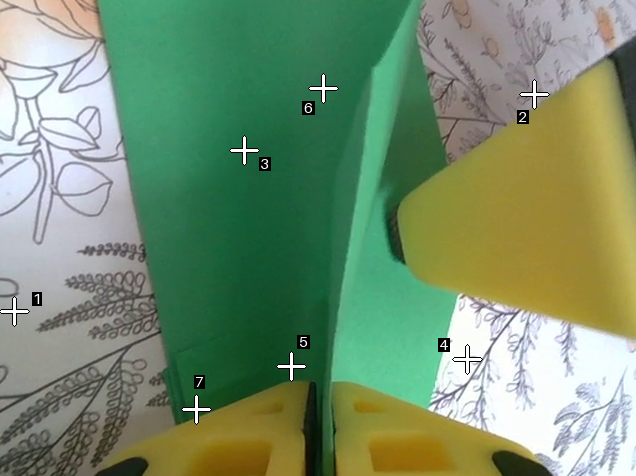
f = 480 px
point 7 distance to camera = 3 in
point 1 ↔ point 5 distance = 2 in
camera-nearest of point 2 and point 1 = Point 1
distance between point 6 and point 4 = 3 in
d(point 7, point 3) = 2 in
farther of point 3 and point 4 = Point 4
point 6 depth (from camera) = 4 in
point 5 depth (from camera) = 4 in
